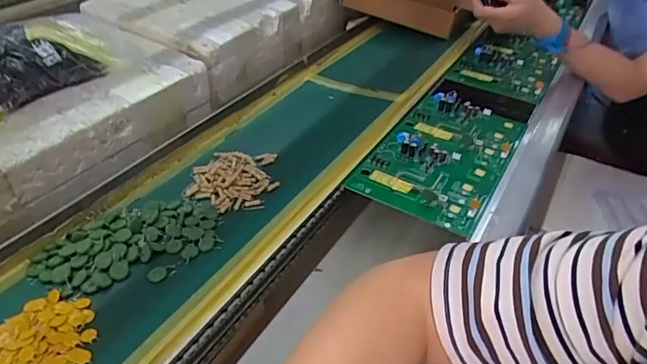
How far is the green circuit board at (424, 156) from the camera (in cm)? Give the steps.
Edges: (350, 174), (474, 229)
Real size ≈ 18.5 cm
Size in the image = sqrt((474 - 350)^2 + (229 - 174)^2) = 136 px
Focal length ≈ 480 px
Depth = focal length * real size / size in the image = 480 * 18.5 / 136 = 65.3 cm
